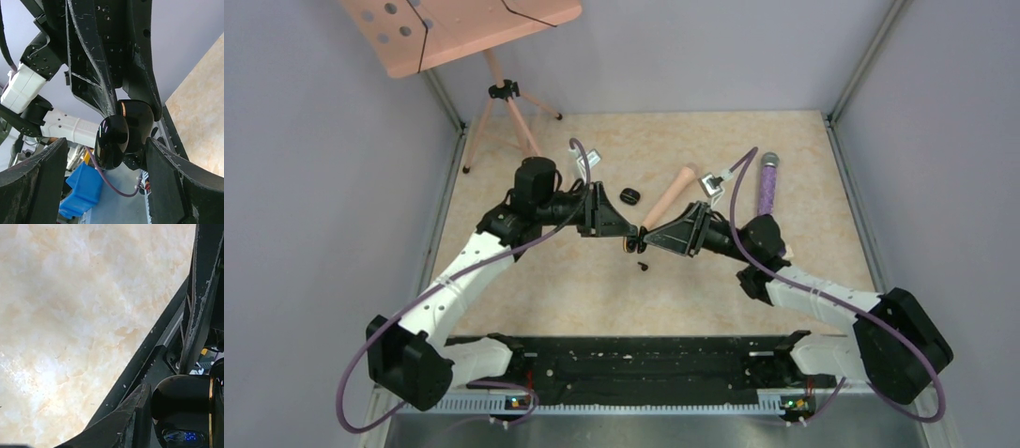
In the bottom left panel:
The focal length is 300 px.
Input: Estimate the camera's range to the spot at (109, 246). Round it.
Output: The spot at (109, 246) sits about 19 inches away.
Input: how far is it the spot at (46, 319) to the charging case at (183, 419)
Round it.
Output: About 12 inches.
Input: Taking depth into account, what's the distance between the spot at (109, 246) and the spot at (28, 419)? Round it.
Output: Roughly 11 inches in a straight line.
